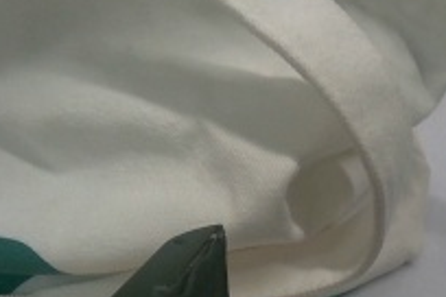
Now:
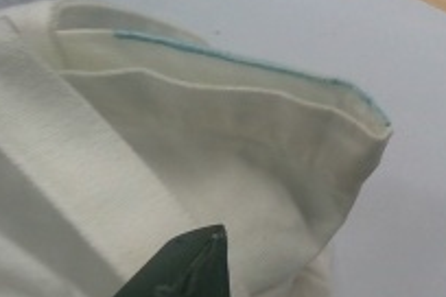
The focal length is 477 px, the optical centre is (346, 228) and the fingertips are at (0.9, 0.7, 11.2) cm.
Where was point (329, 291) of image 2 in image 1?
[429, 170]
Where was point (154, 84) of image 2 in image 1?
out of view
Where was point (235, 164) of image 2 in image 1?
[352, 12]
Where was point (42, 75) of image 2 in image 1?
out of view
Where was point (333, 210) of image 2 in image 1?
out of view
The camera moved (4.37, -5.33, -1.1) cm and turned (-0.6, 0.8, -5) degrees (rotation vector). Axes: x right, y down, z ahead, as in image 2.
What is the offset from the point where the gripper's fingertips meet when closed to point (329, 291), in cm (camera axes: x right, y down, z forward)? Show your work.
Match in image 1: (429, 170)
Lens distortion: small
Corrected for the turn = (429, 170) rotated by (0.6, -0.8, 5) degrees = (427, 172)
Disparity in y = 172 - 291 = -119 px
Pixels from centre = 172 - 228 = -56 px
Depth = (focal length * move down - pixels from centre * move ahead) / disparity = (477 * (-5.33) - (-56) * (-1.1)) / (-119) = (-2542.41 - 61.6) / (-119) = -2604.01 / (-119) = 21.9 cm
Right of the camera = (x - centre x) * depth / focal length = (329 - 346) * 21.9 / 477 = -0.8 cm
Down from the camera = (y - centre y) * depth / focal length = (291 - 228) * 21.9 / 477 = 2.9 cm
Offset = (right, down, depth) - fingertips = (-0.8, 2.9, 21.9) - (0.9, 0.7, 11.2) = (-1.7, 2.2, 10.7) cm
Between the fingers? no
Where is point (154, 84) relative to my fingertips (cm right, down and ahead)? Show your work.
Match in image 1: out of view, so can't triangulate
Depth ≈ 13.9 cm
Right of the camera = (x - centre x) * depth / focal length = (154 - 346) * 13.9 / 477 = -5.6 cm
Down from the camera = (y - centre y) * depth / focal length = (84 - 228) * 13.9 / 477 = -4.2 cm
Offset = (right, down, depth) - fingertips = (-5.6, -4.2, 13.9) - (0.9, 0.7, 11.2) = (-6.5, -4.9, 2.7) cm
Between the fingers? no
